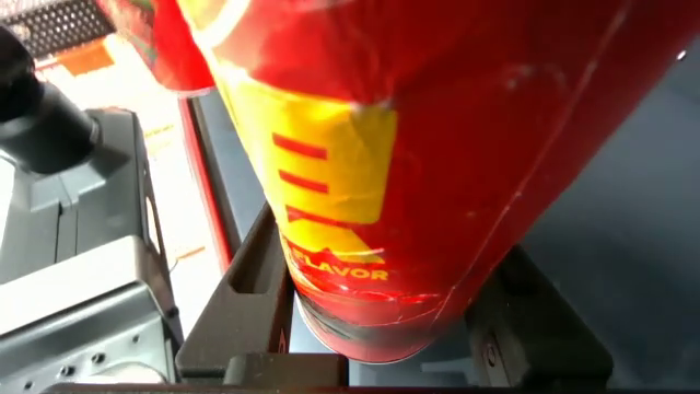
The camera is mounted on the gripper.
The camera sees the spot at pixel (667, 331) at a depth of 16 centimetres.
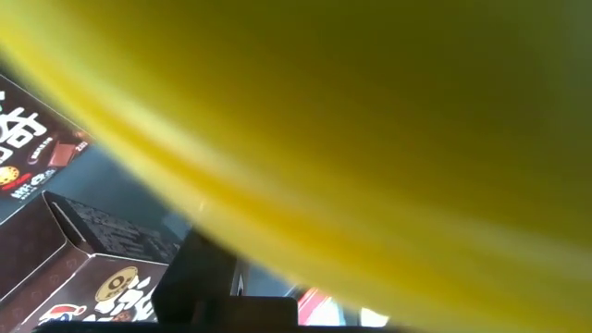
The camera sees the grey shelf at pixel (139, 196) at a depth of 27 centimetres.
